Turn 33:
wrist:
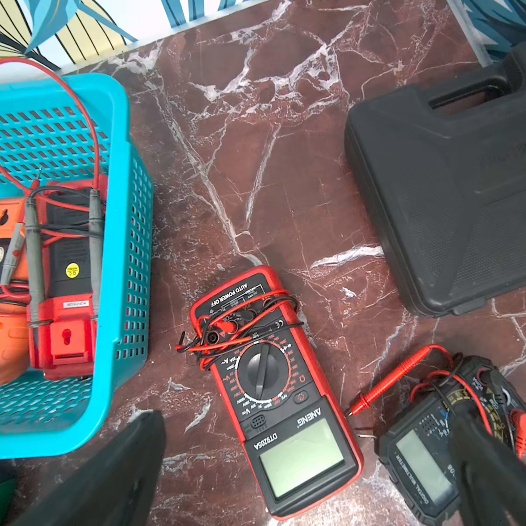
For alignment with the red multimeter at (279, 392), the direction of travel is left.
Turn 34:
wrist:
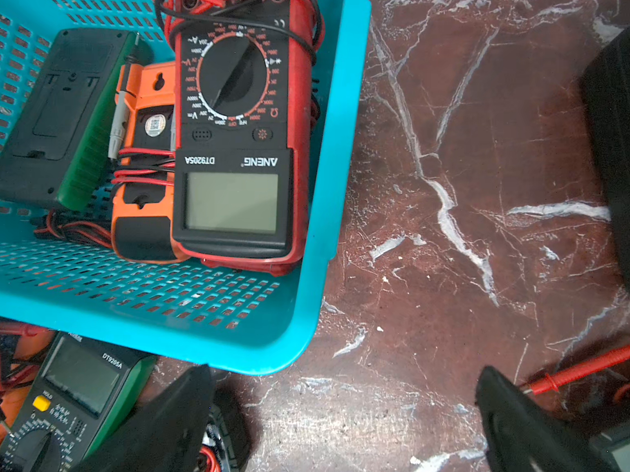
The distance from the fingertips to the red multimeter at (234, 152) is 134mm.
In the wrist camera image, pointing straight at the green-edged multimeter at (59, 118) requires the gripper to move up.
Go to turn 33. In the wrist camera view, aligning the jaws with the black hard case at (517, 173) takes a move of 174mm right and 39mm up.
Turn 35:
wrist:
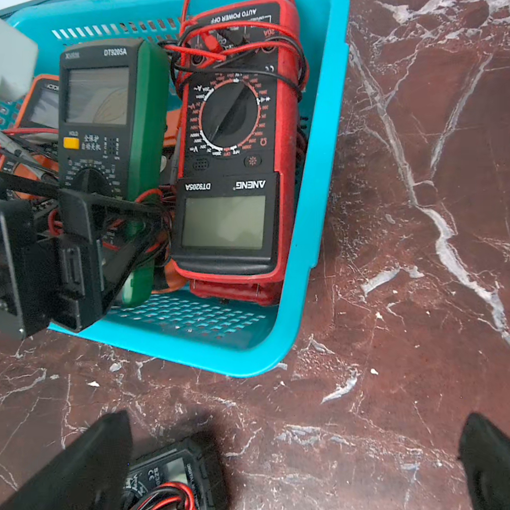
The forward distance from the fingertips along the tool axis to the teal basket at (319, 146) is 148mm.
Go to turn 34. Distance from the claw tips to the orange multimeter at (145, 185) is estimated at 222mm.
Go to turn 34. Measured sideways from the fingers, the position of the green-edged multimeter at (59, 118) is 250mm left.
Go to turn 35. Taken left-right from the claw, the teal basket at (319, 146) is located 17mm right.
